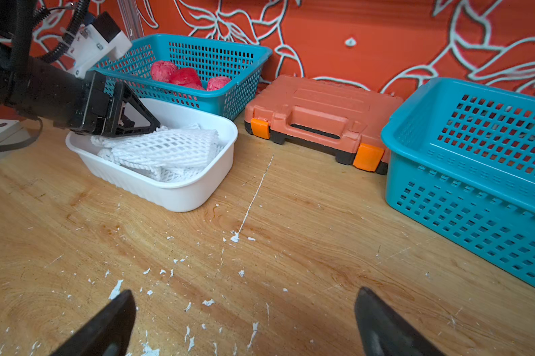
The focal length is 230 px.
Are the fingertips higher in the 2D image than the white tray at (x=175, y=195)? No.
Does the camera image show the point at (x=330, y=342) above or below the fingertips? The point at (x=330, y=342) appears below the fingertips in the camera image.
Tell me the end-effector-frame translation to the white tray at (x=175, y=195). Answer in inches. Move 3.6 inches to the left, 2.5 inches down and 7.0 inches forward.
